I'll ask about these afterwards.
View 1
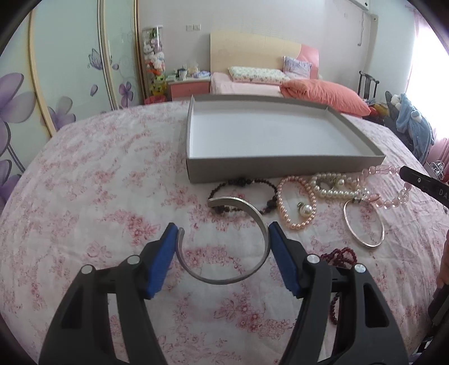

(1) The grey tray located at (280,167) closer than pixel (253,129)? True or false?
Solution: True
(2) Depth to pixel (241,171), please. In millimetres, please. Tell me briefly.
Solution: Roughly 181 millimetres from the viewpoint.
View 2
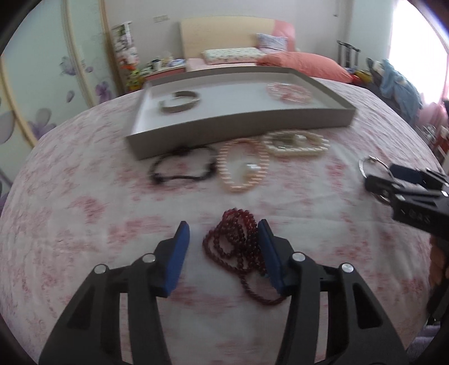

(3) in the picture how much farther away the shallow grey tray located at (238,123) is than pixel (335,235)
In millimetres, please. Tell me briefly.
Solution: 57 millimetres behind.
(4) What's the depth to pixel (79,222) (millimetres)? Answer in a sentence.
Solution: That's 125 millimetres.
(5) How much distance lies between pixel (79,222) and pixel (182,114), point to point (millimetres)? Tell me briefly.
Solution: Just about 192 millimetres.
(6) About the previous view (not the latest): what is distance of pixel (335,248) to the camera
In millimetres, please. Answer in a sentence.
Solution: It's 128 millimetres away.
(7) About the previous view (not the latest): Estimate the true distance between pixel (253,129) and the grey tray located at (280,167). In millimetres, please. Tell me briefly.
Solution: Looks like 118 millimetres.
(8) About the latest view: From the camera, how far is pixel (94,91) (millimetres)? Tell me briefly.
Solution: Roughly 1070 millimetres from the viewpoint.
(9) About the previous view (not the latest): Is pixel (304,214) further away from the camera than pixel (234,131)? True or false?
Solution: False
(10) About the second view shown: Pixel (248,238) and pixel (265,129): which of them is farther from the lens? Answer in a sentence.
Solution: Pixel (265,129) is further away.
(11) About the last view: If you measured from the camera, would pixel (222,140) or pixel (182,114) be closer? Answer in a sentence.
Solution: The closer one is pixel (222,140).
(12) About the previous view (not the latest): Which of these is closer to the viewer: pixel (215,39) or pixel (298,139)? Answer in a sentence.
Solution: Pixel (298,139) sits closer.
